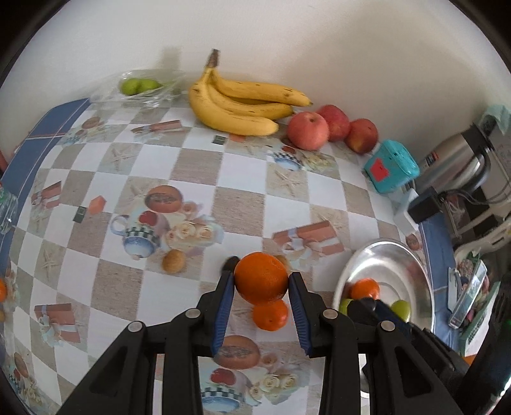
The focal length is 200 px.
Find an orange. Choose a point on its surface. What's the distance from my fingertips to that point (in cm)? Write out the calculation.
Where the fingertips would meet: at (258, 275), depth: about 13.1 cm
Orange: at (261, 282), depth: about 11.5 cm
Ahead = object depth - fingertip depth = 11.5 - 13.1 = -1.6 cm
Right of the fingertips: about 0.2 cm
Down from the fingertips: about 0.0 cm
Total distance = sqrt(ahead^2 + right^2 + down^2) = sqrt((-1.6)^2 + 0.2^2 + 0.0^2) = 1.6 cm
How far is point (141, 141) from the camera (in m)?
0.255
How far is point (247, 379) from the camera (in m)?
0.161
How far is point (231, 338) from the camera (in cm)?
18.0
